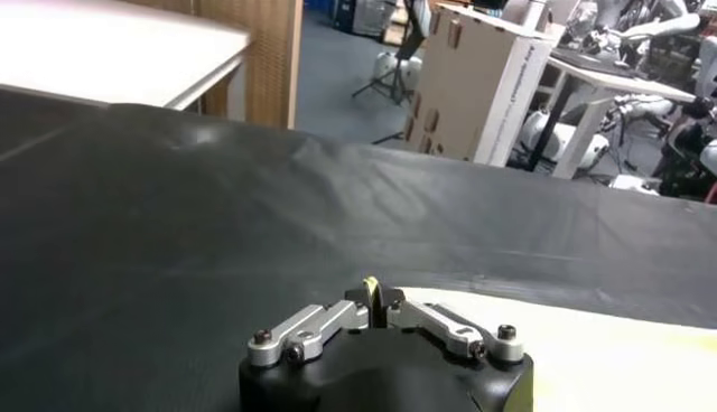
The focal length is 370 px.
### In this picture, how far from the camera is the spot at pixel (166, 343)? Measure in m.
Depth: 0.178 m.

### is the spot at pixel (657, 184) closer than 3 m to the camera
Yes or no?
yes

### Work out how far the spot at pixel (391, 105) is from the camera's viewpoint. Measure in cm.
About 308.1 cm from the camera.

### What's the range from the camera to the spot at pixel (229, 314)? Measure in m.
Somewhere near 0.198 m.

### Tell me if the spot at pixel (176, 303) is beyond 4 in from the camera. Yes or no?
yes

